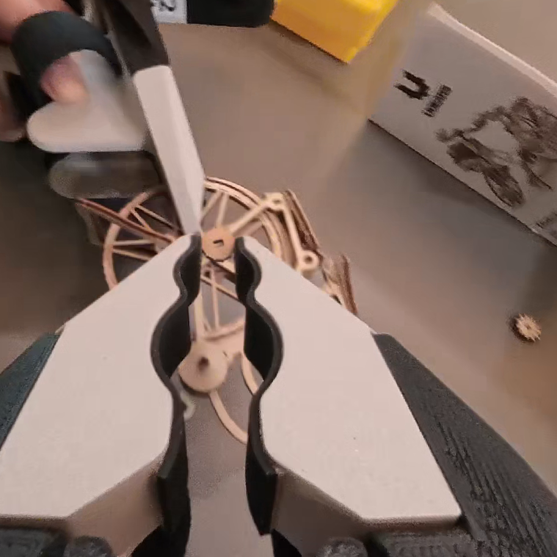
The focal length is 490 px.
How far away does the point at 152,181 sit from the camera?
208 millimetres

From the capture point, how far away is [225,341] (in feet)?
0.552

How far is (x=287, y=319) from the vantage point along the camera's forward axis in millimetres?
101

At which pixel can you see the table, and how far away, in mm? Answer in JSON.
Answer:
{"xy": [394, 206], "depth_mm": 296}

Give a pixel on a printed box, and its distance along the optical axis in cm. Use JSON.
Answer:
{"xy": [521, 155], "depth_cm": 27.7}

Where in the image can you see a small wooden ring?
(217, 242)

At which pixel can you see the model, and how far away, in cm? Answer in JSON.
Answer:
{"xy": [203, 369], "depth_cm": 15.7}

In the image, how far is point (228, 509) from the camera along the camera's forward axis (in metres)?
0.194

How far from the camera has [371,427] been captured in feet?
0.257

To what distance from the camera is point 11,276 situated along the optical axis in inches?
8.20

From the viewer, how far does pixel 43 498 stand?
2.47 inches

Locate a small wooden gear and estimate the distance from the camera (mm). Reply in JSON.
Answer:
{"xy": [526, 328], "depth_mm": 279}

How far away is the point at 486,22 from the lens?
1.361ft
